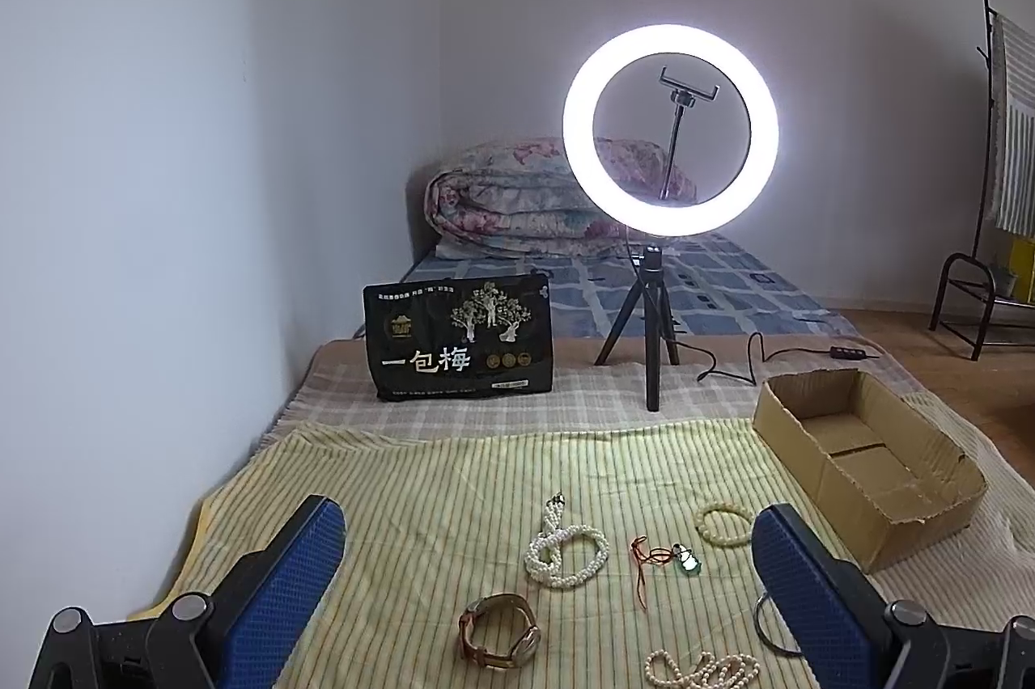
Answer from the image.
Can u tell how long the black bag seen at <449, 336> is
1) 9.3 inches 2) 43.5 inches 3) 20.1 inches
1
Would you mind estimating how wide the black bag seen at <449, 336> is?
1) 5.9 inches 2) 2.7 inches
1
Depth estimate for the watch seen at <485, 606>, please.
1) 121.3 inches 2) 13.2 inches 3) 27.7 inches 4) 57.9 inches
2
Which is the closer of the two, the black bag seen at <449, 336> or the cardboard box seen at <894, 485>?
1) the black bag 2) the cardboard box
2
